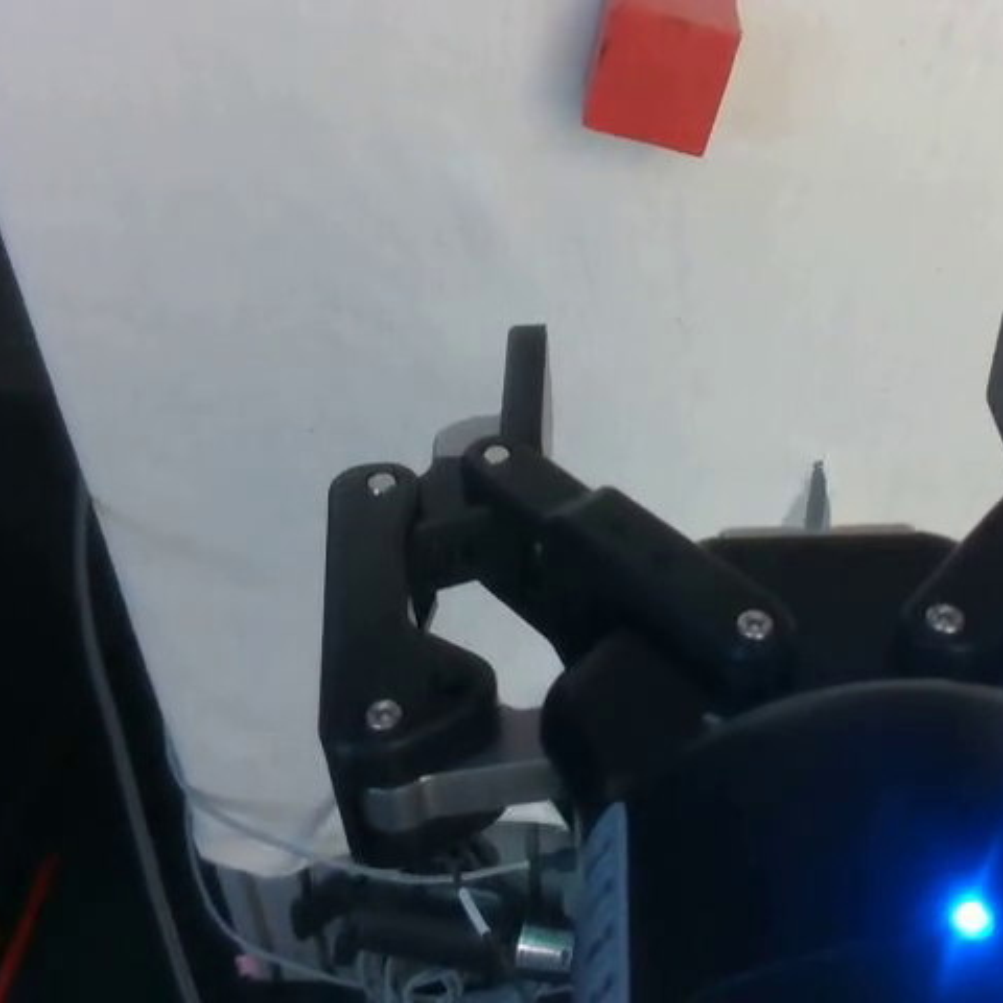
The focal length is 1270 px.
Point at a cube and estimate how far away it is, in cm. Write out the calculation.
Position in the image: (661, 70)
Edges: (592, 53), (729, 81)
Apparent span = √((729 - 592)² + (81 - 53)²) = 140 px
Actual span ≈ 5.2 cm
Distance from the camera = focal length × actual span / apparent span = 1270 × 5.2 / 140 = 47.2 cm
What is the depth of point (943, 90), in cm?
52.7
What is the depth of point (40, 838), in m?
1.34
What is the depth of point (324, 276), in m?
0.59
